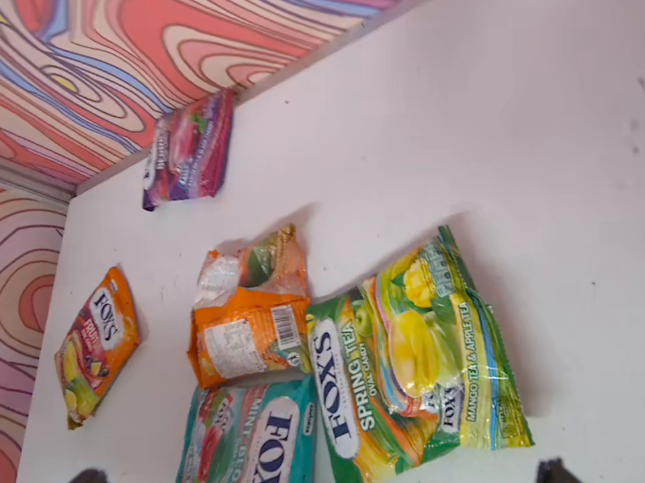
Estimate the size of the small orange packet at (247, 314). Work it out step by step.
Physical size ≈ 11.0 cm
Endpoints: (238, 250), (257, 374)
Size in pixels = √((257 - 238)² + (374 - 250)²) = 125 px
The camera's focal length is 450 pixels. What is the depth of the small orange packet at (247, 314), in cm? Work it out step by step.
Depth = focal length × physical size / size in pixels = 450 × 11.0 / 125 = 39.6 cm
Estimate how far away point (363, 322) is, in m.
0.330
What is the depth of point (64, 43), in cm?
53.5
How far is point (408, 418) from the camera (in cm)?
29.4
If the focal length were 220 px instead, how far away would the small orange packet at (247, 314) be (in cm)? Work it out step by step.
Depth = focal length × physical size / size in pixels = 220 × 11.0 / 125 = 19.4 cm
